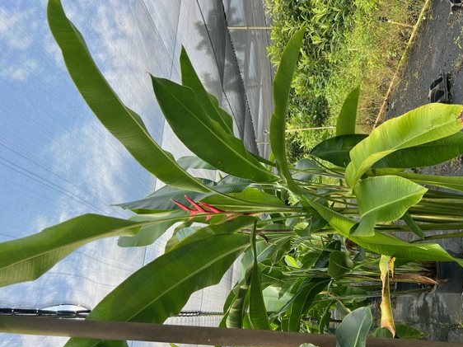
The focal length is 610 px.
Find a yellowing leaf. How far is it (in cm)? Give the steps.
Position in the image: (385, 295)
Opposite edges: (385, 255), (394, 336)
Apparent size = √((394 − 385)² + (336 − 255)²) = 81 px
Actual size ≈ 30.7 cm
Depth = focal length × actual size ÷ apparent size = 610 × 30.7 ÷ 81 = 231.2 cm
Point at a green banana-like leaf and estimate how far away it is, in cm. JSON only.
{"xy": [164, 285], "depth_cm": 226.1}
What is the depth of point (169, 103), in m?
2.280
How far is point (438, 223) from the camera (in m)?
2.926
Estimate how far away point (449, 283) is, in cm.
349.1
